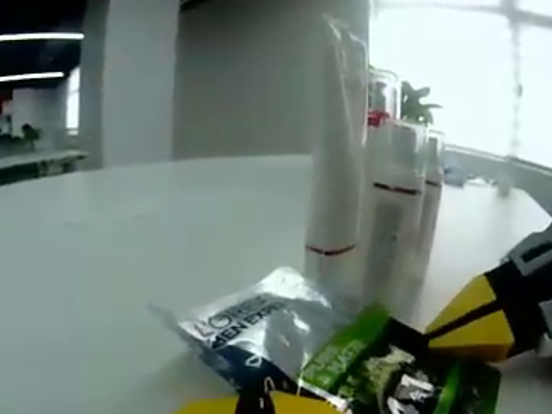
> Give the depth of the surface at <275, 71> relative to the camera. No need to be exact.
The depth is 2.72 meters.
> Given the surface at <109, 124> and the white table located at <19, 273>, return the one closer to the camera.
The white table located at <19, 273> sits closer.
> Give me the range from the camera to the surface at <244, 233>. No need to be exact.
Maybe 0.33 meters.
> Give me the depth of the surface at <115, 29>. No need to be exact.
Roughly 2.14 meters.
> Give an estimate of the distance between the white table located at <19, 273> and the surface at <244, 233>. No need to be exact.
Looks like 0.22 meters.
